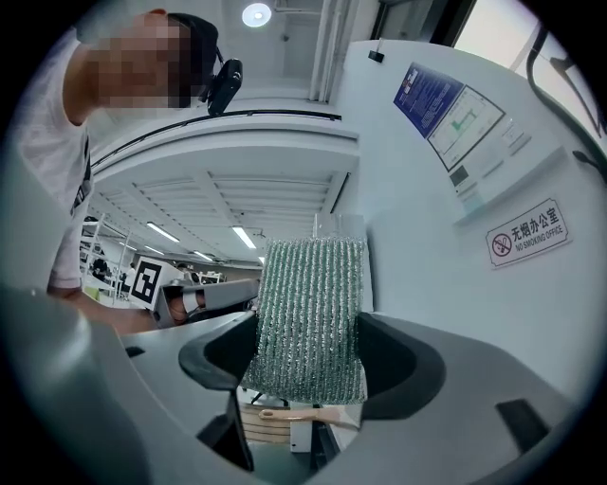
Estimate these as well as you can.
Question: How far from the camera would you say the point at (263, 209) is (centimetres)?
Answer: about 253.6 centimetres

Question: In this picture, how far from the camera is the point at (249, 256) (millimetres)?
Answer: about 4933 millimetres

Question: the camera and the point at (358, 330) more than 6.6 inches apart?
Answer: no

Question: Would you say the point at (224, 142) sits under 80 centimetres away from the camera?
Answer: no

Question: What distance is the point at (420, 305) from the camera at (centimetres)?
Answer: about 49.7 centimetres

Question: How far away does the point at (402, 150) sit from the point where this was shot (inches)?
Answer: about 25.5 inches

